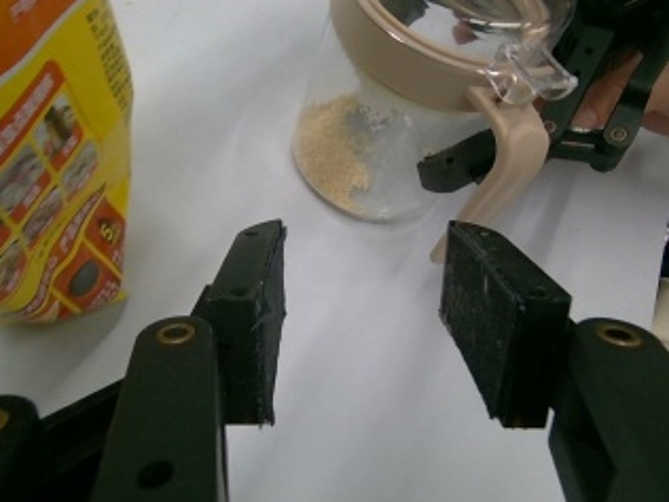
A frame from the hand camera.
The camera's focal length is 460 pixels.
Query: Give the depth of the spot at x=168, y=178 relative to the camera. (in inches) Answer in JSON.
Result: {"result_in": 7.9}
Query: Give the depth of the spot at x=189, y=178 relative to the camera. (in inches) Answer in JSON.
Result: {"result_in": 8.0}
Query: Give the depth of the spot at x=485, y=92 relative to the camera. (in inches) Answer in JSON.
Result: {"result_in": 5.8}
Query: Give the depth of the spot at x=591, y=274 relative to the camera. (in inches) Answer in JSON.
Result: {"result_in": 9.8}
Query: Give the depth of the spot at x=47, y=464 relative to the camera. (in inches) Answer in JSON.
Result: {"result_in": 2.4}
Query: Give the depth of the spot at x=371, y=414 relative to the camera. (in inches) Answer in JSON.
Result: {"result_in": 7.1}
